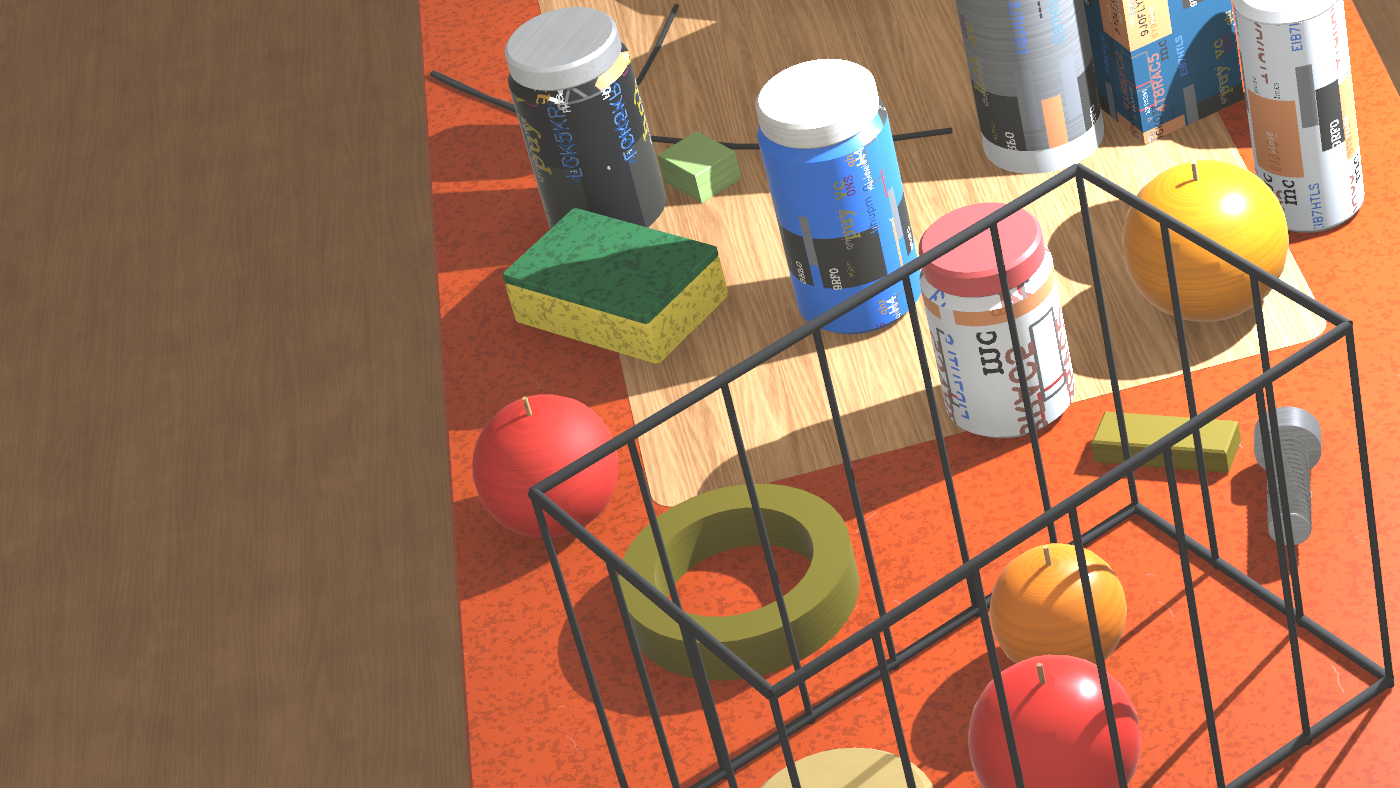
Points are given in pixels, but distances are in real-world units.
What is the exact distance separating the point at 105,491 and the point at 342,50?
72.8 centimetres

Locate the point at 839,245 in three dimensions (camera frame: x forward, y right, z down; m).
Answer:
(1.722, 0.070, -0.074)

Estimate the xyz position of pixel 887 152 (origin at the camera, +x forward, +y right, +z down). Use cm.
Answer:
(171.1, 9.3, -12.0)

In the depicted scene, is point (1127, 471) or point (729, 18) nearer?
point (1127, 471)

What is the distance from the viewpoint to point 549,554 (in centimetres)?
141.3

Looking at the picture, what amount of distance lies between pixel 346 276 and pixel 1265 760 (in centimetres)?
203.0

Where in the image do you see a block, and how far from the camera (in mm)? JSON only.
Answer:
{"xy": [699, 166], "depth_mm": 1880}

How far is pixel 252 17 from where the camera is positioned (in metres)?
3.826

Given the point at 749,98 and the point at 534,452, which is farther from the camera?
the point at 749,98

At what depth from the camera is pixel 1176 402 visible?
1.668 metres

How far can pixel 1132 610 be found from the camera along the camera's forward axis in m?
1.560

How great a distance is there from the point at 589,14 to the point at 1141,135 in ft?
0.990

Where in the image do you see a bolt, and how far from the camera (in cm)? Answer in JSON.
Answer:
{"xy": [1297, 466], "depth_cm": 157.9}

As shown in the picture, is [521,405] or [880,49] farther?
[880,49]

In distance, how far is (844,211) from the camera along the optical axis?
1.710 m

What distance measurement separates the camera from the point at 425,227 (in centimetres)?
342.5

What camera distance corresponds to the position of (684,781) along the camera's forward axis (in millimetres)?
1533

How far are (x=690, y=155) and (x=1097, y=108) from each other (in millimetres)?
224

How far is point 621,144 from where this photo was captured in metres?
1.833
